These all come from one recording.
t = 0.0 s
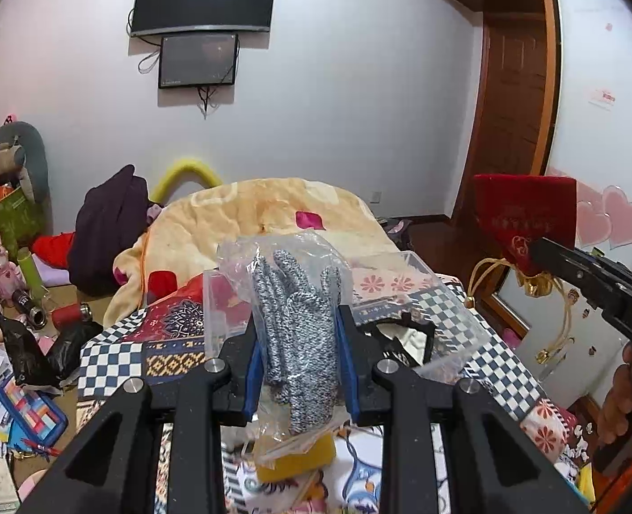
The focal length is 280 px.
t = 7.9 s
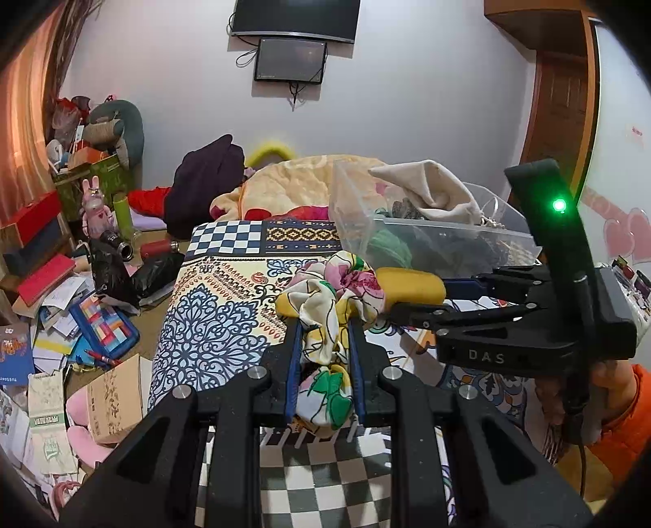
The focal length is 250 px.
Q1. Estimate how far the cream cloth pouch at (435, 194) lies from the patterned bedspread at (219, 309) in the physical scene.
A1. Roughly 0.22 m.

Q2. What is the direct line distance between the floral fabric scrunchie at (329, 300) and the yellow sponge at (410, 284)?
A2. Roughly 0.10 m.

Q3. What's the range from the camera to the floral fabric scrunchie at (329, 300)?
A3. Roughly 0.11 m.

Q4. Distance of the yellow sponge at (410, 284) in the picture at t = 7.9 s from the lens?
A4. Roughly 0.19 m.

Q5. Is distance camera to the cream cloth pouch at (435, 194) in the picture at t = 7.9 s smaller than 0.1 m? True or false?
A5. False.

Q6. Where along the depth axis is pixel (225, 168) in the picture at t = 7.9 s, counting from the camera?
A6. Roughly 0.76 m.

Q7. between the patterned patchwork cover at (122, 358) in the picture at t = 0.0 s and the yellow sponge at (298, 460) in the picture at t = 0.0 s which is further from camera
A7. The patterned patchwork cover.

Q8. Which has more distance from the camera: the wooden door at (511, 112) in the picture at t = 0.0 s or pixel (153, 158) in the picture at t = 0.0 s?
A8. The wooden door at (511, 112) in the picture at t = 0.0 s.

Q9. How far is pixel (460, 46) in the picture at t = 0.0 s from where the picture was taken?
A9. Roughly 1.48 m.

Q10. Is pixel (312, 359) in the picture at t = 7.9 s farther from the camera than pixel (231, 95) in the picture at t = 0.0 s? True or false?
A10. False.

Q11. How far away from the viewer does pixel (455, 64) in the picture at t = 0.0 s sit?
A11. Roughly 1.56 m.

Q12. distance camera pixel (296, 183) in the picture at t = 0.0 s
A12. Roughly 0.86 m.

